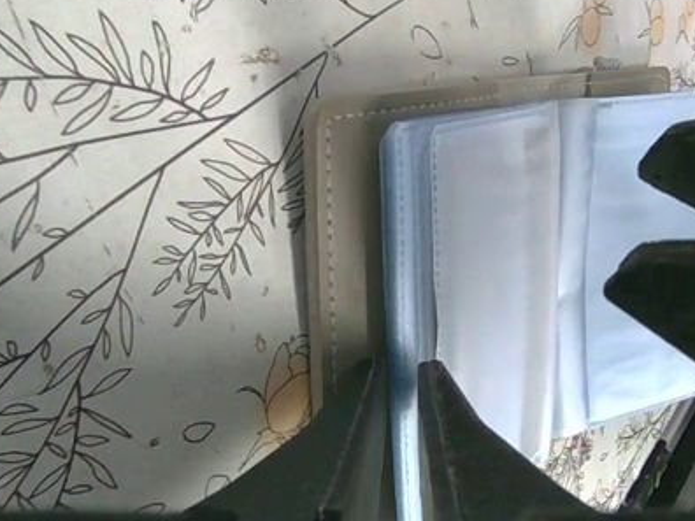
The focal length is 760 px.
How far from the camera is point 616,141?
7.72 inches

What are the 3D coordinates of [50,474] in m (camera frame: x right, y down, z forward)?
(-0.042, 0.031, 0.111)

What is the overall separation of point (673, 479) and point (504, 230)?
0.188m

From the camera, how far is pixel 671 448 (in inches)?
12.01

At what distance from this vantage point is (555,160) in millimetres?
179

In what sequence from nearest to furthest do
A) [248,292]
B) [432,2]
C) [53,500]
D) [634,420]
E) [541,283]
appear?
1. [53,500]
2. [248,292]
3. [432,2]
4. [541,283]
5. [634,420]

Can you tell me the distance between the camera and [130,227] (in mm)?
115

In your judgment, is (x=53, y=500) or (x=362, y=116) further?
(x=362, y=116)

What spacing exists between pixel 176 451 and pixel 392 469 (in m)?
0.056

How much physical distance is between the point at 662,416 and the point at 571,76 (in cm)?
16.1

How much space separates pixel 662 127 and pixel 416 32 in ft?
0.294

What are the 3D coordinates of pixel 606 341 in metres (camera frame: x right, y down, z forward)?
(0.072, 0.022, 0.204)

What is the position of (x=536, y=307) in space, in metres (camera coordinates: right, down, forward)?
(0.047, 0.012, 0.183)

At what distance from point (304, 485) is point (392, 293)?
0.238 feet

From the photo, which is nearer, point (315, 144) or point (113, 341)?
point (113, 341)

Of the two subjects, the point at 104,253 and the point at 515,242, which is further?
the point at 515,242

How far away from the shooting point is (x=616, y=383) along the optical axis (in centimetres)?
21.0

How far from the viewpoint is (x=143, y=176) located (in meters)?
0.115

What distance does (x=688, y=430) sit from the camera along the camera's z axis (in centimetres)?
31.3

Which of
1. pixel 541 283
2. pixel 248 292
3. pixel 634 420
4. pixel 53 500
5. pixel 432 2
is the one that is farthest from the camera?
pixel 634 420

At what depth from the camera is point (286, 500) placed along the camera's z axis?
8.0 centimetres

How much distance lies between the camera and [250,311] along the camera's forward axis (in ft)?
0.438
